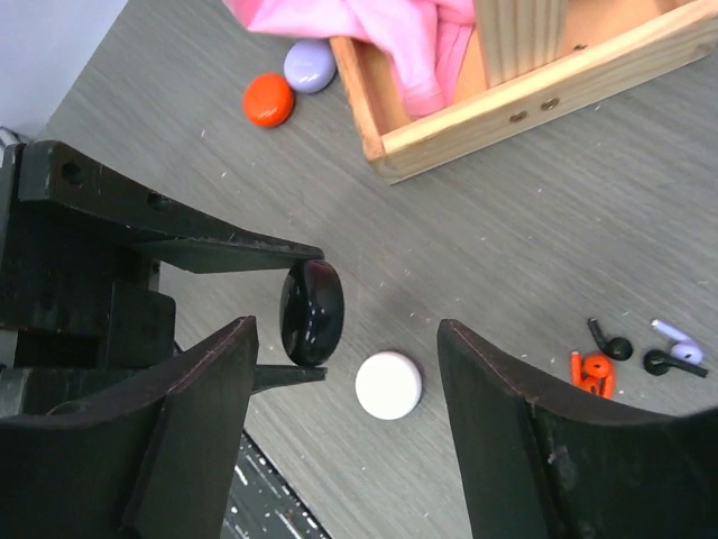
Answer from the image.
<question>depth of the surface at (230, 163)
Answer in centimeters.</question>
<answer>42.7 centimetres</answer>
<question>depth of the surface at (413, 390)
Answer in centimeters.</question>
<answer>31.8 centimetres</answer>
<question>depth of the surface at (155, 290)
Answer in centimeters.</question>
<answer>22.2 centimetres</answer>
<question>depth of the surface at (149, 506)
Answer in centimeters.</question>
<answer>7.3 centimetres</answer>
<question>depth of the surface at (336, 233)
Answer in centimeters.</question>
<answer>37.5 centimetres</answer>
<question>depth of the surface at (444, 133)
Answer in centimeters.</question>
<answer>30.1 centimetres</answer>
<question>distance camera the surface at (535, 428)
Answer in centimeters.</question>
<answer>7.0 centimetres</answer>
